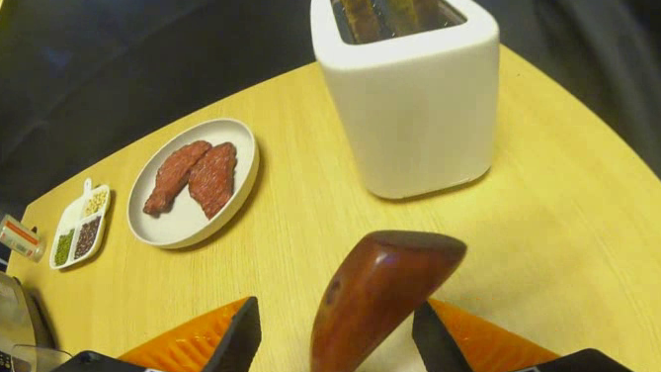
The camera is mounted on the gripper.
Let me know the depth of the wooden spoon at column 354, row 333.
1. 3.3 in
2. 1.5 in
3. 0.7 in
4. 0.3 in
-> 1.
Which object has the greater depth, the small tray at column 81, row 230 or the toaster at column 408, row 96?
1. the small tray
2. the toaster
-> 1.
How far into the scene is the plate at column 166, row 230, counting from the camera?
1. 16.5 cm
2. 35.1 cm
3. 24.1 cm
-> 2.
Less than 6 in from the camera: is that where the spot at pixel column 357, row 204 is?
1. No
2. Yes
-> 1.
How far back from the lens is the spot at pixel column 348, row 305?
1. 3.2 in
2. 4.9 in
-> 1.
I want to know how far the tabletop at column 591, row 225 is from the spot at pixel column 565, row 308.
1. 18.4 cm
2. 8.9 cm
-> 2.
